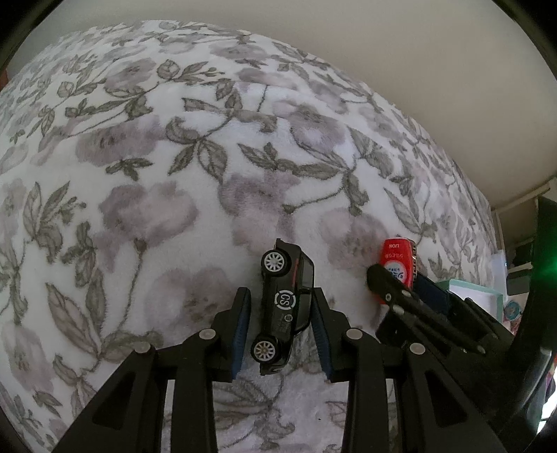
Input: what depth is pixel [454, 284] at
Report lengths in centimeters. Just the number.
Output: 16.6
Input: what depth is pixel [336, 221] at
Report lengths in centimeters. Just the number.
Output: 16.2
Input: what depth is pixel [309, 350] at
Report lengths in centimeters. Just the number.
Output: 12.3
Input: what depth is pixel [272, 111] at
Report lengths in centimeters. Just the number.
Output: 17.6
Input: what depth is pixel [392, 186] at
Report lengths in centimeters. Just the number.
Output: 20.3
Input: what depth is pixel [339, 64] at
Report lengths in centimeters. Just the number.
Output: 28.3
